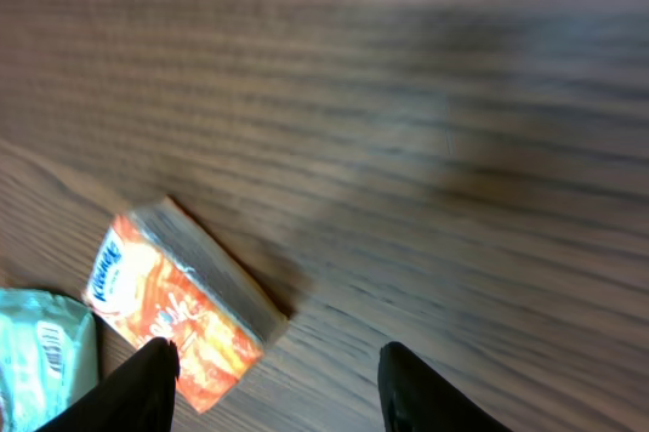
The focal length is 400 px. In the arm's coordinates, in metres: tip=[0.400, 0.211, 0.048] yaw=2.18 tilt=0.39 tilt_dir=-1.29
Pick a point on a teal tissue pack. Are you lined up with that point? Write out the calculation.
Teal tissue pack: at (32, 327)
Where the gripper would land: (342, 269)
Gap right in the image ≈ -0.151 m
Gap up in the image ≈ -0.050 m
Image right, in the arm's axes = (cos(yaw), sin(yaw)) = (cos(2.18), sin(2.18)) = (-0.572, 0.820)
Image up, in the arm's axes = (-sin(yaw), cos(yaw)) = (-0.820, -0.572)
Move = gap right × image right + gap up × image up = -0.151 × (-0.572, 0.820) + (-0.050) × (-0.820, -0.572) = (0.127, -0.095) m
New position = tip + move = (0.400, 0.211) + (0.127, -0.095) = (0.527, 0.116) m
Length of the move = √(0.127² + (-0.095)²) = 0.159 m
Lined up (within 0.02 m)? 0.159 ≥ 0.02, so no
